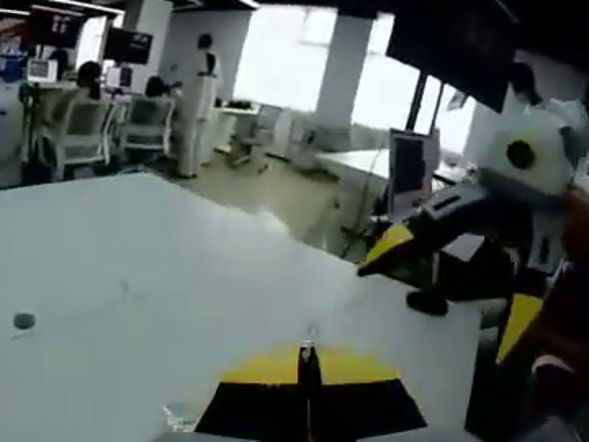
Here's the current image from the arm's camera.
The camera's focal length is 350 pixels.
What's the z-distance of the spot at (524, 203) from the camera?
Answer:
approximately 8.9 inches
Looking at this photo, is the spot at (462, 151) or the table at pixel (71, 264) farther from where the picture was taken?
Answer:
the spot at (462, 151)
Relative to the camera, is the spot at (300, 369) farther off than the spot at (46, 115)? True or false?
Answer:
false
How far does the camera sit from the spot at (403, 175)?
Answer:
approximately 36.8 inches
